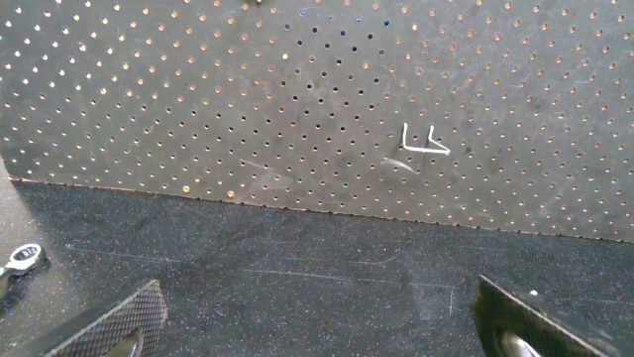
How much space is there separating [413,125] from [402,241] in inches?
4.93

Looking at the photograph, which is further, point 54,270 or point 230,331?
point 54,270

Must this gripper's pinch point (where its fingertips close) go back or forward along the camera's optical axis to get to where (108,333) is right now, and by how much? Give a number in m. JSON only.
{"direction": "back", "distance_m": 0.020}

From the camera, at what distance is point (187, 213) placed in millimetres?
355

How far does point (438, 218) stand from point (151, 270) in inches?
12.23

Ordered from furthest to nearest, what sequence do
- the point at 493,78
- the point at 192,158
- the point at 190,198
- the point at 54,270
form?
the point at 190,198, the point at 192,158, the point at 493,78, the point at 54,270

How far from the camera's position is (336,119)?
12.99 inches

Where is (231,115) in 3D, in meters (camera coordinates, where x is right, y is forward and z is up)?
(-0.082, 0.331, 0.066)

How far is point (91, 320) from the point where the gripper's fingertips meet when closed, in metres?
0.06

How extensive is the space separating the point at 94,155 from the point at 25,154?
0.08m

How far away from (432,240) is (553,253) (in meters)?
0.14

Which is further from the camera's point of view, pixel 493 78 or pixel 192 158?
pixel 192 158

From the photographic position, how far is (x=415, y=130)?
333mm

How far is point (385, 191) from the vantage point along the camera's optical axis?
36.6cm

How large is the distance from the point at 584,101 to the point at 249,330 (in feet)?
1.25

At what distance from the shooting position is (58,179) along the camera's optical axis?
37.1 centimetres

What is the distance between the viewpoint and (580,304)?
0.979ft

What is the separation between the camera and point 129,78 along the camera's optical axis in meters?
0.32

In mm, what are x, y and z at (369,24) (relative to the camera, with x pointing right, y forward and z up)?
(54, 290, 141)

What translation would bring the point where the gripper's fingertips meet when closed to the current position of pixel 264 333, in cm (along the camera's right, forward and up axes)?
(-3.6, 14.7, -8.1)

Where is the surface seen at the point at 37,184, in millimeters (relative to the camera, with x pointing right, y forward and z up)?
(-319, 371, -6)

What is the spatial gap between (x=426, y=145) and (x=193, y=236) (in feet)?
0.85

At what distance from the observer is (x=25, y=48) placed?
30.6cm

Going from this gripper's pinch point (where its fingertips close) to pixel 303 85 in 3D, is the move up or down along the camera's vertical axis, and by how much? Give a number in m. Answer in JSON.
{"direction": "up", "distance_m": 0.128}

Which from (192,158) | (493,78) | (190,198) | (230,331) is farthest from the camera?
(190,198)

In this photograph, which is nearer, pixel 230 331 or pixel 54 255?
pixel 230 331

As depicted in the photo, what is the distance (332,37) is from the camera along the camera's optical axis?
295mm
